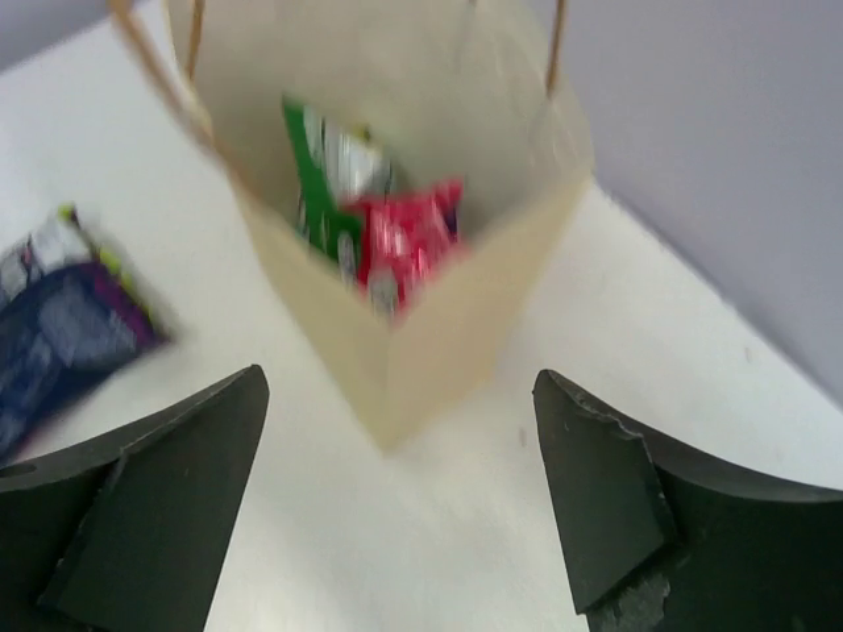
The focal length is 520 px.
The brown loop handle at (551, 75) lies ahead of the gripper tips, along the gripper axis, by 6.6 inches.
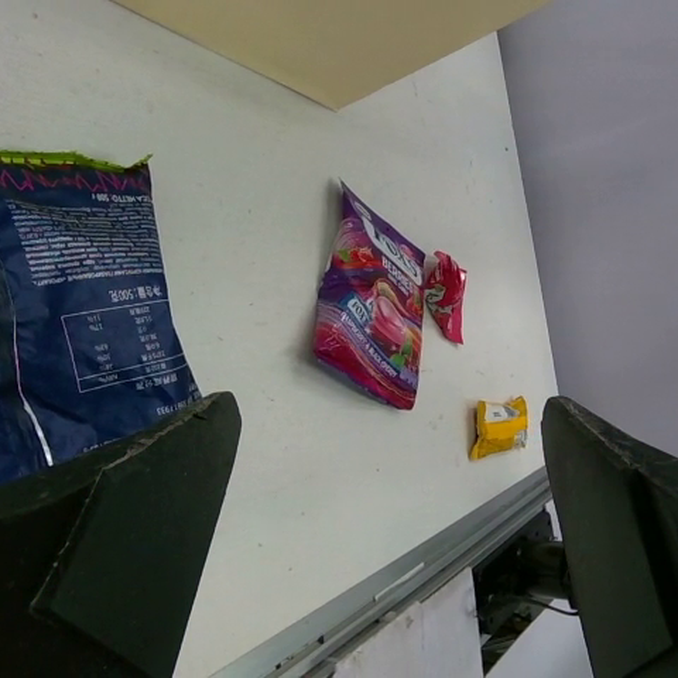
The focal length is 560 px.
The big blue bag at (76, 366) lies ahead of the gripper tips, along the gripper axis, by 2.3 inches.
